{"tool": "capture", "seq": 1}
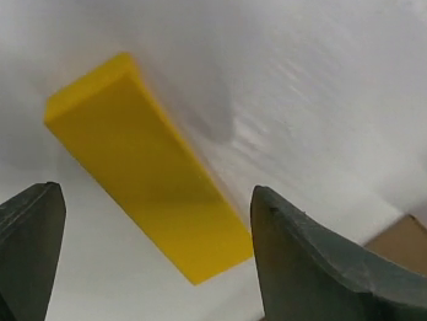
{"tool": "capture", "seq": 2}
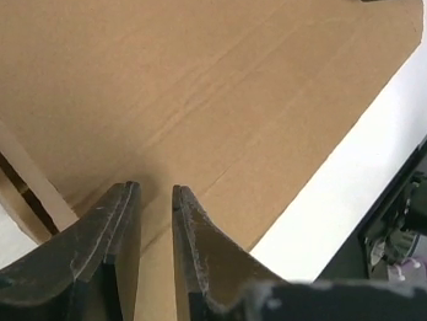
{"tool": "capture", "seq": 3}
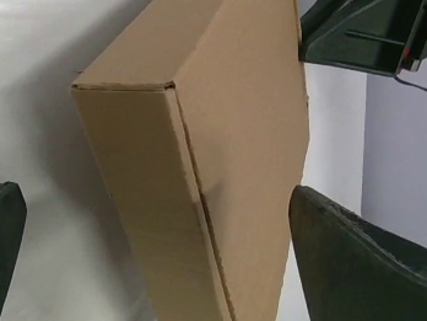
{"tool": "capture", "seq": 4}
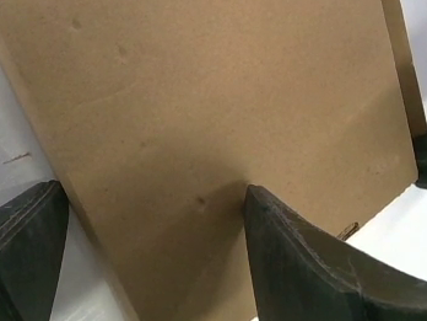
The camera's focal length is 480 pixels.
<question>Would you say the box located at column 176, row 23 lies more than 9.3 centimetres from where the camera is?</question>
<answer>Yes</answer>
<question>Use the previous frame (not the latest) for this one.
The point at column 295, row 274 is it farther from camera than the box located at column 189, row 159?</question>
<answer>Yes</answer>
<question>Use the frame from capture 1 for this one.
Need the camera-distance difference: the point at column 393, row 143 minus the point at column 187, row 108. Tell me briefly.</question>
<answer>Close to 2.5 centimetres.</answer>
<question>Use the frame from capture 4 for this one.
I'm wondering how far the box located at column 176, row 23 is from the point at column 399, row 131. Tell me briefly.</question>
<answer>Roughly 11.0 centimetres in a straight line.</answer>
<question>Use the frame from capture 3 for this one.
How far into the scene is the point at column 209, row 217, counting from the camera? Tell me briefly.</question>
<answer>15.7 centimetres or so.</answer>
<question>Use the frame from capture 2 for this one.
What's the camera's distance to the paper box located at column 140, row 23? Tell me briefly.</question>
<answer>About 15.9 centimetres from the camera.</answer>
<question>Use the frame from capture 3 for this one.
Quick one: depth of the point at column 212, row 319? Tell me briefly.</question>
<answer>Depth: 17.8 centimetres.</answer>
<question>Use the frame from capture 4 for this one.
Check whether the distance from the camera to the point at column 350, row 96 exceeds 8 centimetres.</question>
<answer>Yes</answer>
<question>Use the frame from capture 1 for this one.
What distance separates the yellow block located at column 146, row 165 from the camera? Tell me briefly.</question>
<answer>Somewhere near 14.6 centimetres.</answer>
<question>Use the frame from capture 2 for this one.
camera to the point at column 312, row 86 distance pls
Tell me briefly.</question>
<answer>Approximately 20.5 centimetres.</answer>
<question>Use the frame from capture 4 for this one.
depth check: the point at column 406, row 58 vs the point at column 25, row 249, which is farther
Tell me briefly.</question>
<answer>the point at column 406, row 58</answer>
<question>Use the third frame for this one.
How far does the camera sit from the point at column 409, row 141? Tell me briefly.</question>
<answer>Around 73.9 centimetres.</answer>
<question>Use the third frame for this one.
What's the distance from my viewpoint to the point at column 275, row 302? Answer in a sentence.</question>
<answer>I'd say 25.0 centimetres.</answer>
